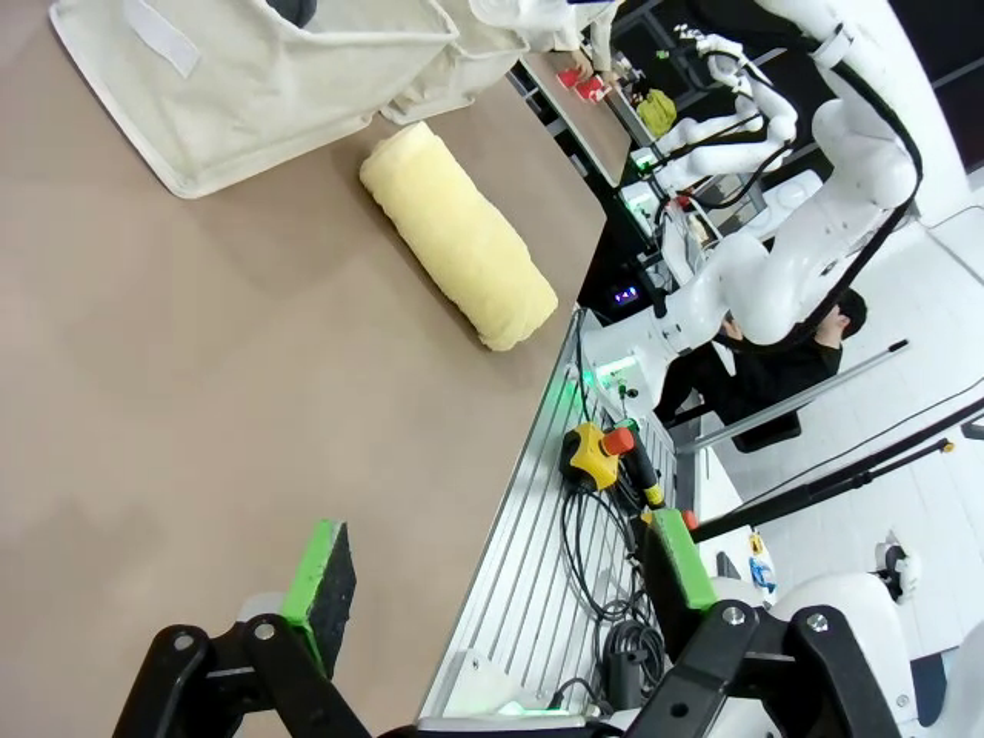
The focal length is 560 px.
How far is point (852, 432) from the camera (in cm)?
232.7
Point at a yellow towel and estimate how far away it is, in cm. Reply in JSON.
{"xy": [458, 234], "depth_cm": 45.7}
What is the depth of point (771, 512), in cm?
68.5
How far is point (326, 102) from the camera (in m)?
0.351
